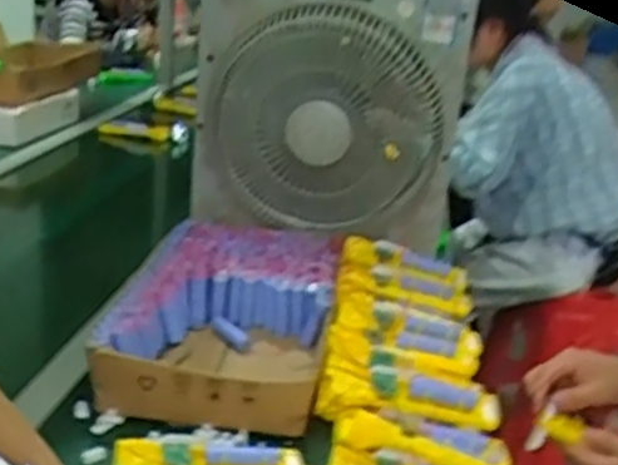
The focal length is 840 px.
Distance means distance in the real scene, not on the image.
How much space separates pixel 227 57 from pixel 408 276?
0.37 metres

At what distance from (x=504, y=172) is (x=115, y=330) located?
4.049ft

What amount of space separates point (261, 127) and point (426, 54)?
0.759ft

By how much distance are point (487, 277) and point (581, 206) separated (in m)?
0.28

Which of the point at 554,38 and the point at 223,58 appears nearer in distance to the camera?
the point at 223,58

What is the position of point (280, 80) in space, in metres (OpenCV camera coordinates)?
(-0.037, -0.193, 1.069)

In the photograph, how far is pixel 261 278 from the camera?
991 mm

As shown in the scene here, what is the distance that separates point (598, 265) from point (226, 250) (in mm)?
1346

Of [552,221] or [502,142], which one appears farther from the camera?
[552,221]

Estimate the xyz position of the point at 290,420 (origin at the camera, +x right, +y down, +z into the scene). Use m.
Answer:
(-0.018, 0.175, 0.783)

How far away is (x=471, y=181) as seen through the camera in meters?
1.82

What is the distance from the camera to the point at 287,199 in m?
1.16

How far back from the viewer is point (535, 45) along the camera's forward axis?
67.46 inches

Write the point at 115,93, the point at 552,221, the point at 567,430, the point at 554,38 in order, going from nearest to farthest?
the point at 567,430
the point at 554,38
the point at 552,221
the point at 115,93

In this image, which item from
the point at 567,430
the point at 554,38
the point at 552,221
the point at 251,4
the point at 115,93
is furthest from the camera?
the point at 115,93

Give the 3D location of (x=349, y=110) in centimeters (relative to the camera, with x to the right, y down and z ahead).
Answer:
(5.1, -15.4, 106.9)

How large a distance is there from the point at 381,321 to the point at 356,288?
10.4cm

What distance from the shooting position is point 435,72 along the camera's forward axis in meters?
1.06

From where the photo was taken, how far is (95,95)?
8.203 ft

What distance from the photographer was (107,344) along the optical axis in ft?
2.63

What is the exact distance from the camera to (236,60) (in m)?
1.09

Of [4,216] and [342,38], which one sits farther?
[4,216]

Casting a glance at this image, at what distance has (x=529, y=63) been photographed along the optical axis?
1762mm
